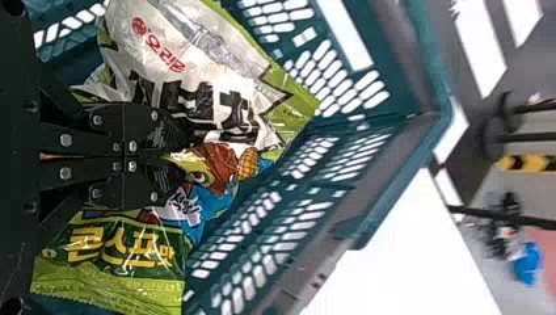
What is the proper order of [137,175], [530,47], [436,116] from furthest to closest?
1. [530,47]
2. [436,116]
3. [137,175]

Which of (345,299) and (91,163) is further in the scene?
(345,299)

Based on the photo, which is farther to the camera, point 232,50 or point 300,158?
point 300,158

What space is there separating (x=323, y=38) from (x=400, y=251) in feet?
1.074

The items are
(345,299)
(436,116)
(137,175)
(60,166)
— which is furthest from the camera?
(345,299)

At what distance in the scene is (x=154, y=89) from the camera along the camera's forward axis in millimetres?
176

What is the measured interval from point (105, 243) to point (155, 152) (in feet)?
0.228

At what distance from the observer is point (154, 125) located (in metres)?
0.163

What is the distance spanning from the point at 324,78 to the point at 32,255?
1.080 ft

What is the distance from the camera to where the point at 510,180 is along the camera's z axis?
228.5 cm

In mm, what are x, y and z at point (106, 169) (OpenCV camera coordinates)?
(-81, 7, 134)

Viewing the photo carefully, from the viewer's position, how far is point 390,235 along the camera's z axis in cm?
41.8

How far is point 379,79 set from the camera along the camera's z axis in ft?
1.047

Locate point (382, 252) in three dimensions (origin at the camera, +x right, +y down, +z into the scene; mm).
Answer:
(150, 140, 409)

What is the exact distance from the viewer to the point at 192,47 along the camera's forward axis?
17.4 cm

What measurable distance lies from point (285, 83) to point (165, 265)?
15.4 cm

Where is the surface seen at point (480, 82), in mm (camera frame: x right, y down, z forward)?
(1503, -551, 2092)

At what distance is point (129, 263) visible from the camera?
17.7 cm

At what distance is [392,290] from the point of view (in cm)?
42.2

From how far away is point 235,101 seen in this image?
0.191 metres

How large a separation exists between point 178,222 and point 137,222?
0.026 m

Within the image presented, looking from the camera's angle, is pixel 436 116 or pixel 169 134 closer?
pixel 169 134

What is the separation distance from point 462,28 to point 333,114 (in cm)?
215.3
